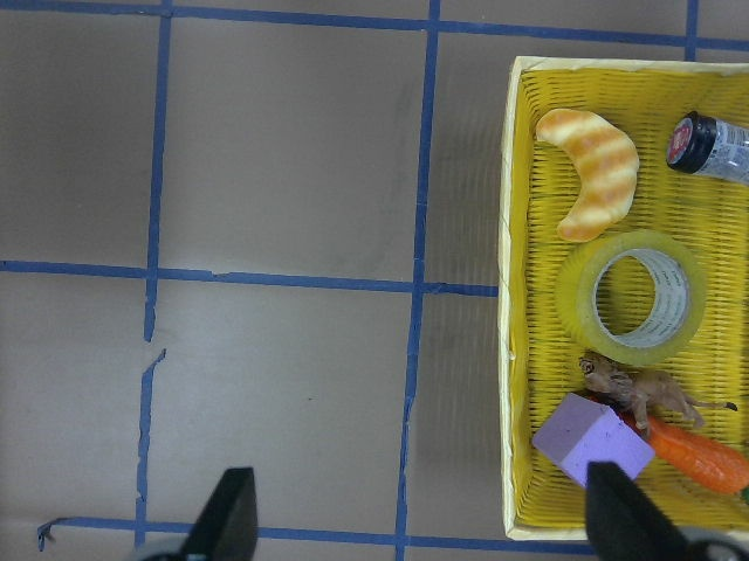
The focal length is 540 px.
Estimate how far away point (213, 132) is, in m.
0.490
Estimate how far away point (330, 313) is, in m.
0.495
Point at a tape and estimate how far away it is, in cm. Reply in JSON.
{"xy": [661, 336], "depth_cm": 45.2}
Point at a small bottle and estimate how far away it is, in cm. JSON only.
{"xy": [706, 146], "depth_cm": 43.8}
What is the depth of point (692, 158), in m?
0.446
